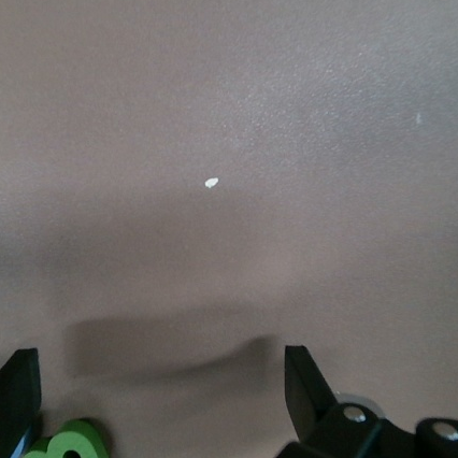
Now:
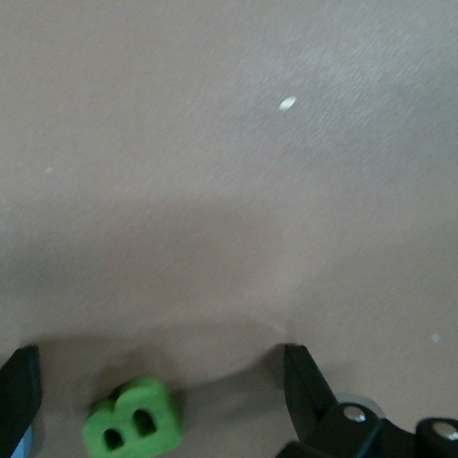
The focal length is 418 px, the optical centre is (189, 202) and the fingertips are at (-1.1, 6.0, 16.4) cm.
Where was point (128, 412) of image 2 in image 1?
[59, 453]
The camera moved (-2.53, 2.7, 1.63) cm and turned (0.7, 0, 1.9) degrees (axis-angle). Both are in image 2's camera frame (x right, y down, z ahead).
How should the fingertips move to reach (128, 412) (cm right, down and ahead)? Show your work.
Same point in image 1: (59, 453)
Lens distortion: small
Without the rotation = (59, 453) rotated by (-0.7, 0, -1.9) degrees = (67, 464)
Disparity in x = 67 - 128 = -61 px
Pixels from centre = 67 - 189 = -122 px
Depth = (focal length * move right - pixels from centre * move ahead) / disparity = (418 * (-2.53) - (-122) * 1.63) / (-61) = (-1057.54 - (-198.86)) / (-61) = -858.68 / (-61) = 14.1 cm
Right of the camera = (x - centre x) * depth / focal length = (128 - 189) * 14.1 / 418 = -2.1 cm
Down from the camera = (y - centre y) * depth / focal length = (412 - 202) * 14.1 / 418 = 7.1 cm
From the fingertips = (right, down, depth) - fingertips = (-2.1, 7.1, 14.1) - (-1.1, 6.0, 16.4) = (-1.0, 1.1, -2.3) cm
Between the fingers? yes
